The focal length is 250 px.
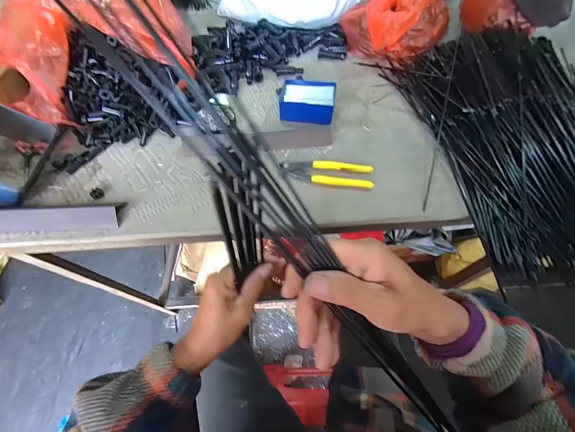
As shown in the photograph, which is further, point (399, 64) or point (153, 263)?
point (153, 263)

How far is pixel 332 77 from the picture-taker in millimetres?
626

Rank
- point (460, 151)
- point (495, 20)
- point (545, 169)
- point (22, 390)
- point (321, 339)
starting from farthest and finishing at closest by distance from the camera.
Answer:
point (22, 390) > point (495, 20) > point (460, 151) > point (545, 169) > point (321, 339)

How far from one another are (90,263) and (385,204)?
1275 mm

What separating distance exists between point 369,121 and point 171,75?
0.432 m

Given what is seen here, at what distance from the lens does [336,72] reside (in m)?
0.634

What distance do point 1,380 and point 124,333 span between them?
0.517 metres

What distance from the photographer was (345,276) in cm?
17.3

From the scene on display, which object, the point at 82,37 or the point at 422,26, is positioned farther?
the point at 422,26

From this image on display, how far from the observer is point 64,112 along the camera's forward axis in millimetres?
504

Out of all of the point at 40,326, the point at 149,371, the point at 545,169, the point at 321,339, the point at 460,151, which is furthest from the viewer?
the point at 40,326

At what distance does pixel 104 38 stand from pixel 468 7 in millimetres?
875

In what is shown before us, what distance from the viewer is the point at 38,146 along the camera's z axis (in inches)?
19.42

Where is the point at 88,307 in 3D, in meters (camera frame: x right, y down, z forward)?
(-0.934, 0.429, 1.192)

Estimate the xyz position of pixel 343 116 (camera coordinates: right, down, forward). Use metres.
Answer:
(0.120, -0.214, 0.546)

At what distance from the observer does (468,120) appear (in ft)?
1.603

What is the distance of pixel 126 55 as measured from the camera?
524 millimetres

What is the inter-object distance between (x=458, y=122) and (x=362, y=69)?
27.6cm

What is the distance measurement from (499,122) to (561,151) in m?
0.102

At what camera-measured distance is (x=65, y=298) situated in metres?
1.211

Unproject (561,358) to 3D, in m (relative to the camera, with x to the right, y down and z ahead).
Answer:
(0.243, 0.126, 0.226)

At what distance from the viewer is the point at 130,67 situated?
528mm

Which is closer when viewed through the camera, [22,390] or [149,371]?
[149,371]
